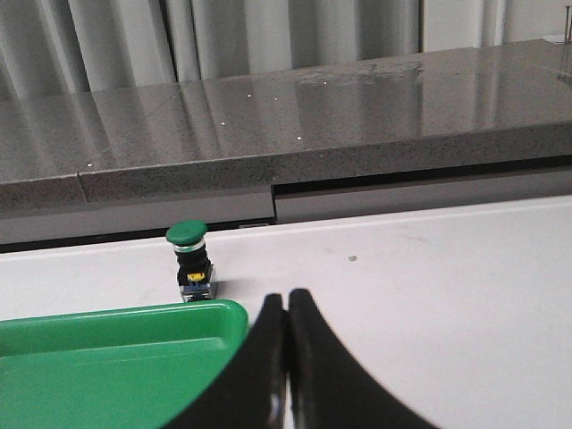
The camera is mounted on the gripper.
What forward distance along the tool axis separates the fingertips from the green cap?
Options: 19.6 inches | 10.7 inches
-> 10.7 inches
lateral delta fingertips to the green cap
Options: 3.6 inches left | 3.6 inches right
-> 3.6 inches left
